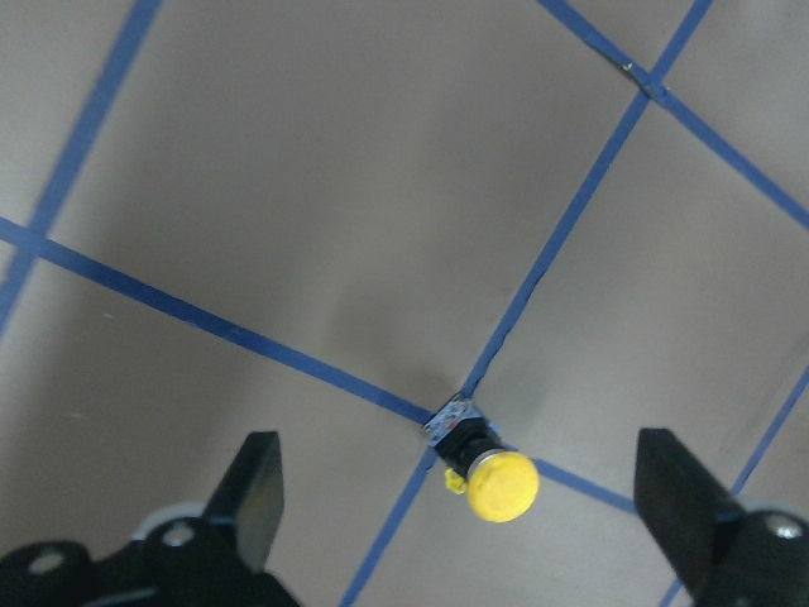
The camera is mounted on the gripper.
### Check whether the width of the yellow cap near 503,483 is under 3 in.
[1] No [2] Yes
2

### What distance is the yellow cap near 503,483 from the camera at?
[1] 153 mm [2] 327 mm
2

